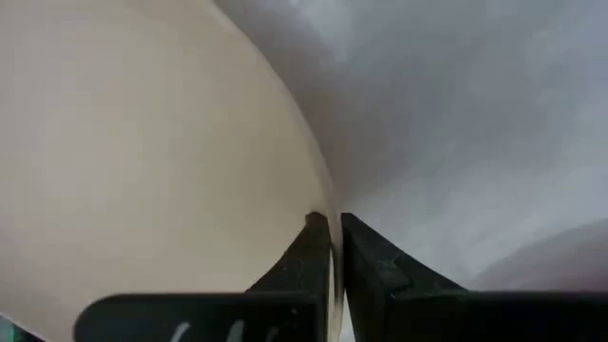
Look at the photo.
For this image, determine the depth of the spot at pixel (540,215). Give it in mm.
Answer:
114 mm
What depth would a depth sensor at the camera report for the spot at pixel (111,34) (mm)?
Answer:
107 mm
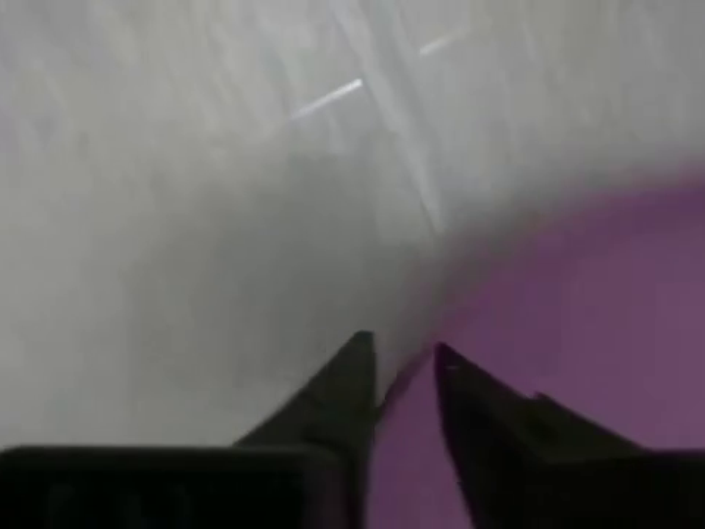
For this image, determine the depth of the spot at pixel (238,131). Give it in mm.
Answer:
126 mm
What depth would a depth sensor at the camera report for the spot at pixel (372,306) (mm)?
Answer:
139 mm
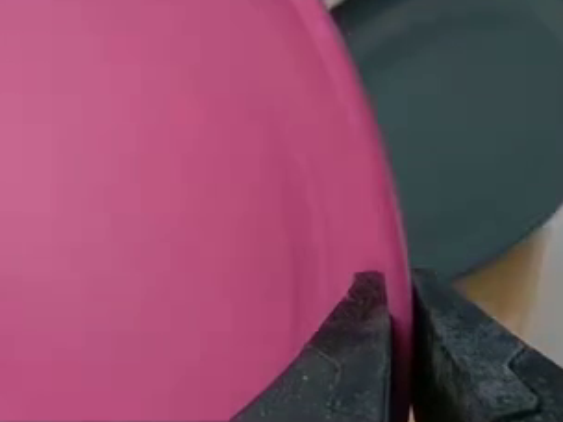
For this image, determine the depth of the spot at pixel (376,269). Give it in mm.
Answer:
100 mm
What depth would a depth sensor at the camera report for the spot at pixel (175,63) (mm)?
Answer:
131 mm
